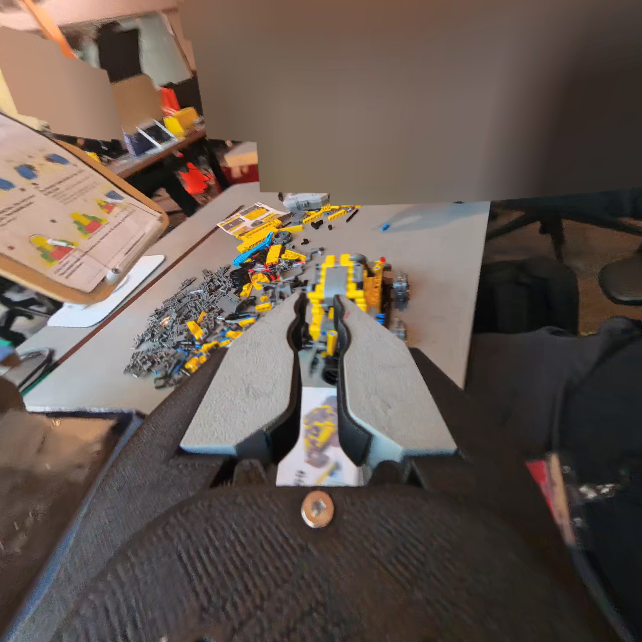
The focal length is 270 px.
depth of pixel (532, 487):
5.7 cm.
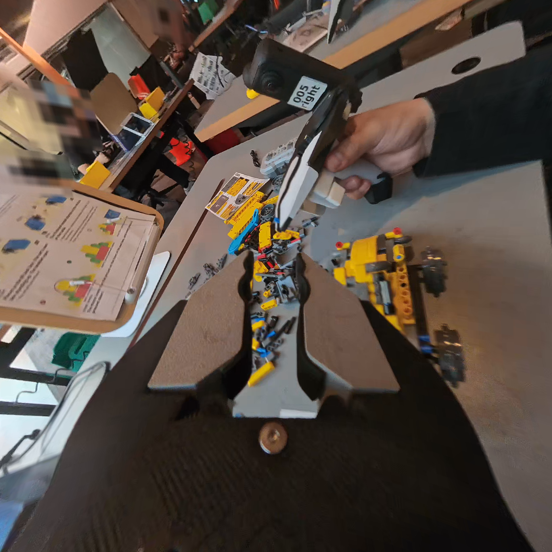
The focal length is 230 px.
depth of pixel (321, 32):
51.2 cm.
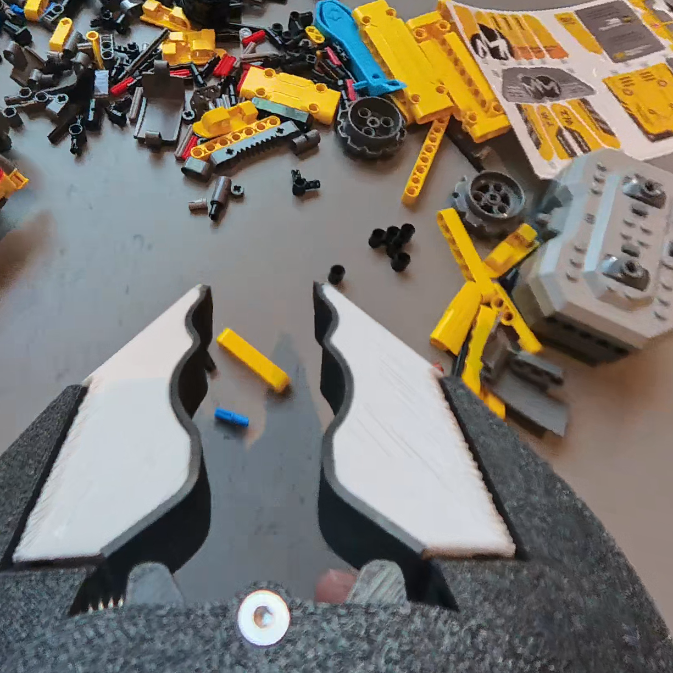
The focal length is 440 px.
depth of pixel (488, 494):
7.6 cm.
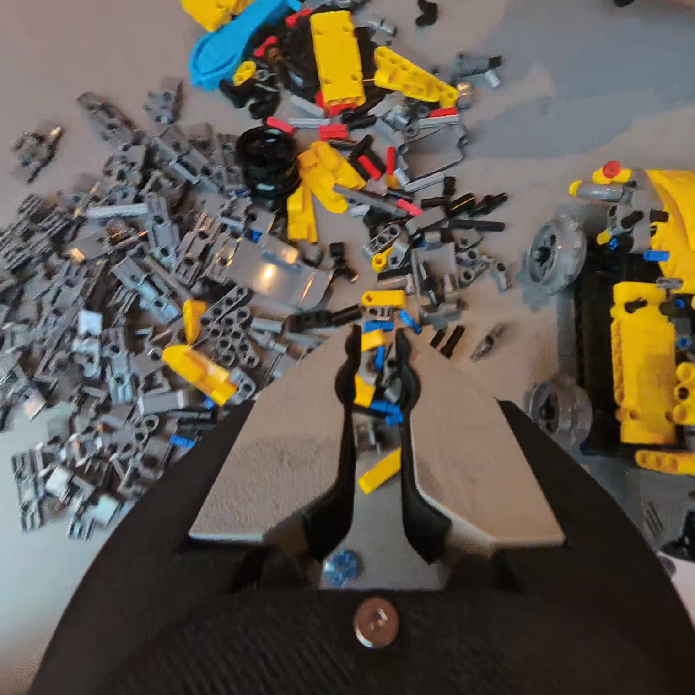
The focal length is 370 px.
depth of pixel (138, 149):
21.7 cm.
